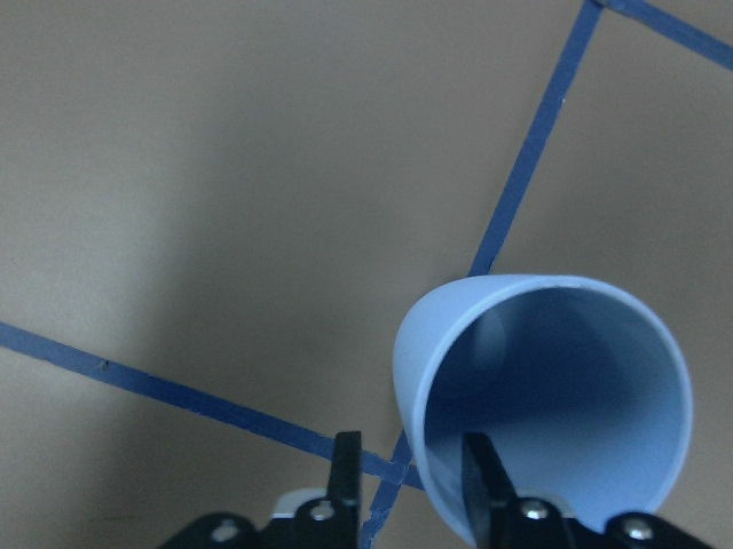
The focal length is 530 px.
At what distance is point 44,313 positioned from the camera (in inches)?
8.96

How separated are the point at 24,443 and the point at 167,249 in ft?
0.346

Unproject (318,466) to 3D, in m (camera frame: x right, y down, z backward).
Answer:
(-0.023, 0.087, -0.245)

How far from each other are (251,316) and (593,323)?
0.140m

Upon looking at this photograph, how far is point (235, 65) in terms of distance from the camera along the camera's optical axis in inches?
8.95

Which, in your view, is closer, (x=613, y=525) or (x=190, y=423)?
(x=613, y=525)

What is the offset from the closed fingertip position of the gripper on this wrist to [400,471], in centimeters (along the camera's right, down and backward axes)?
(0.2, 3.4, -8.9)

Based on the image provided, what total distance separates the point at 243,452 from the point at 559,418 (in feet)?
0.451

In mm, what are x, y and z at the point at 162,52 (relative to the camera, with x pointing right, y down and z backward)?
(-88, -95, -224)

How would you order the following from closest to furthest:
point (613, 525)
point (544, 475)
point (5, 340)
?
point (613, 525), point (544, 475), point (5, 340)

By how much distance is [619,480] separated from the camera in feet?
0.533

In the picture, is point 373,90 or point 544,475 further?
point 373,90

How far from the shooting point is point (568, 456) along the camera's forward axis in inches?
7.28

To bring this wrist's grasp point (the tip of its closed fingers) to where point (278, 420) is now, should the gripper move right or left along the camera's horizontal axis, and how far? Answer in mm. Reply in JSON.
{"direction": "left", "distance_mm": 53}

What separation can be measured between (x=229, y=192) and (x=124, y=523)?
0.511ft

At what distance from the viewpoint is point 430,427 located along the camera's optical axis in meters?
0.224

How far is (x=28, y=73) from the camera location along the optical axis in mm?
219

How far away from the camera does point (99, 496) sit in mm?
236

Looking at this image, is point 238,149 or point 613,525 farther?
point 238,149

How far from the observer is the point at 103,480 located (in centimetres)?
23.6

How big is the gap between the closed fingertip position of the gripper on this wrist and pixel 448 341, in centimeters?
4.5

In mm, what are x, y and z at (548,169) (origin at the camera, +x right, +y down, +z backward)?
(82, -49, -245)

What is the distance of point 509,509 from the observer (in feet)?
0.378

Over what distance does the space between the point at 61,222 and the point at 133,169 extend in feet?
0.124

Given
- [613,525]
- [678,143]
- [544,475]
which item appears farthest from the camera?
[678,143]

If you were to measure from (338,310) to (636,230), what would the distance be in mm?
146

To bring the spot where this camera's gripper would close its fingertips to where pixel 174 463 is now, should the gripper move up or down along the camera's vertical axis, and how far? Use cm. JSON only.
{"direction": "down", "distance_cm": 2.7}
